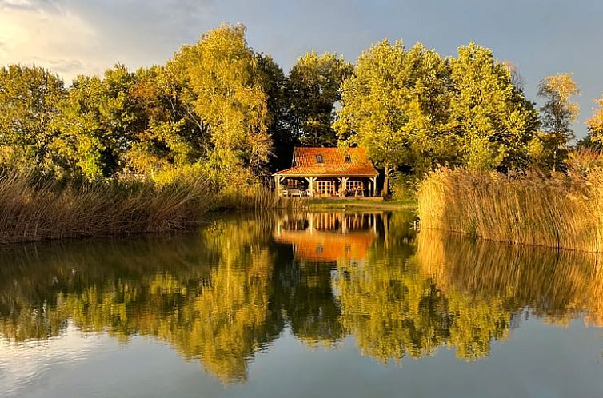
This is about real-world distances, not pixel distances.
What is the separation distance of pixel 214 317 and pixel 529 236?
400 inches

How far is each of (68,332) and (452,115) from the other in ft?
112

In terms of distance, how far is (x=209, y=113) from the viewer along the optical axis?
38.6m

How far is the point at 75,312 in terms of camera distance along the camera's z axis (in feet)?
25.2

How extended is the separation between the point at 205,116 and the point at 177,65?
6.51 meters

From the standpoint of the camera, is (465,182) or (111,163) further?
(111,163)

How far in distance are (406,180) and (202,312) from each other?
32.4 m

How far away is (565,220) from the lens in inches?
519

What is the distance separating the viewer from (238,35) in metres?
40.1

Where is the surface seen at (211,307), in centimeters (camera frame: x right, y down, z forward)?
(-127, 153, 779)

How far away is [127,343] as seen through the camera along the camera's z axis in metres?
6.34

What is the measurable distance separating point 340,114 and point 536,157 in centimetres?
1492

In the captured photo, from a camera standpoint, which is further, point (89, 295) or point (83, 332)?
point (89, 295)

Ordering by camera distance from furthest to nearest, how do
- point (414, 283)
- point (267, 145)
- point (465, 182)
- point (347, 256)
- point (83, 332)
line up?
point (267, 145) > point (465, 182) > point (347, 256) > point (414, 283) > point (83, 332)

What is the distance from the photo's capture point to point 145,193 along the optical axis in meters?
18.8

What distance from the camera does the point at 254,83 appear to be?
127 ft

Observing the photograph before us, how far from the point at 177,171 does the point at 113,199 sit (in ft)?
46.1

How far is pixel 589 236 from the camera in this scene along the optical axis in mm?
12555

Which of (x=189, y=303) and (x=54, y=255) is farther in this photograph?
(x=54, y=255)

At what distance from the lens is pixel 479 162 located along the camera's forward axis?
34.8 metres

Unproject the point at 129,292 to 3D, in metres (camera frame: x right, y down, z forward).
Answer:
(-2.75, 1.50, 8.81)

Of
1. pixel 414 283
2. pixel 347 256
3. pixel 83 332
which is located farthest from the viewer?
pixel 347 256

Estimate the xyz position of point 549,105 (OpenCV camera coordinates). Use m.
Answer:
(24.26, -9.18, 53.94)
